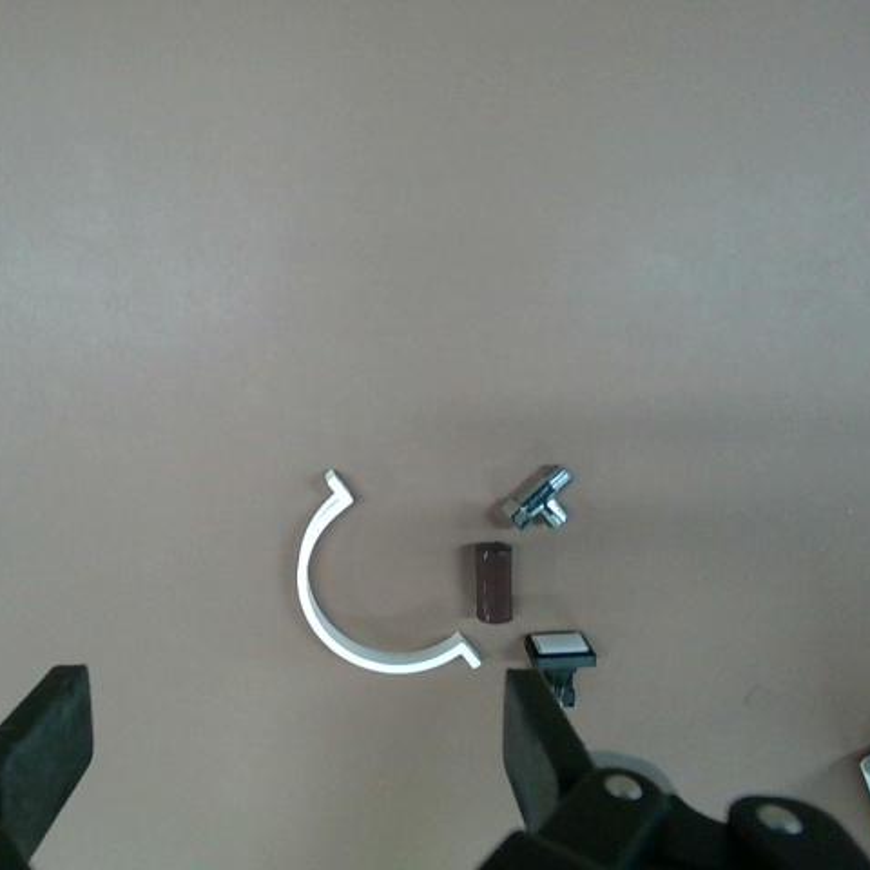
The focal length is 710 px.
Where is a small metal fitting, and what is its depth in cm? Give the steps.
Pixel: (535, 506)
Endpoints: (518, 528), (572, 477)
Size in the image = √((572 - 518)² + (528 - 477)²) = 74 px
True size ≈ 5.9 cm
Depth = focal length × true size / size in the image = 710 × 5.9 / 74 = 56.6 cm
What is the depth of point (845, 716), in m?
0.608
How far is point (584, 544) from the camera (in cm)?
58.3
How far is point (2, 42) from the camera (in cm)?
52.2
